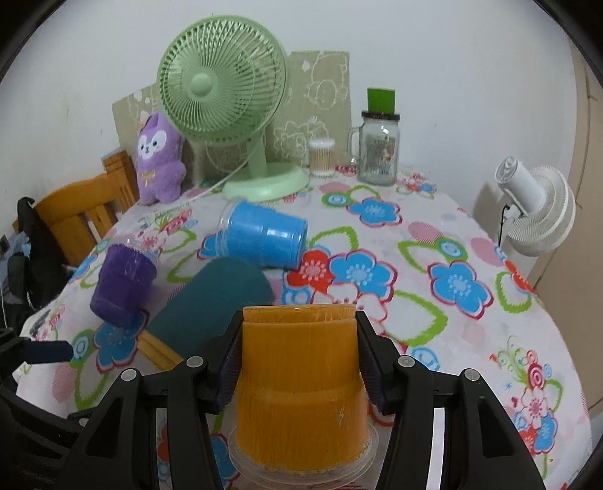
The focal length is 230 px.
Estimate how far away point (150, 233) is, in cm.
34.6
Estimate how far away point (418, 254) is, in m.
0.251
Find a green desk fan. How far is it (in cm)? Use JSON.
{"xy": [226, 98], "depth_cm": 24.4}
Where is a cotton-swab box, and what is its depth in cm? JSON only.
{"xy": [321, 156], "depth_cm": 43.7}
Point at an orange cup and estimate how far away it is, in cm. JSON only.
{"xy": [302, 388], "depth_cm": 8.0}
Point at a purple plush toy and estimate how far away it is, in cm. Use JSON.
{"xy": [158, 158], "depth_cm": 39.4}
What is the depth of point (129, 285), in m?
0.187
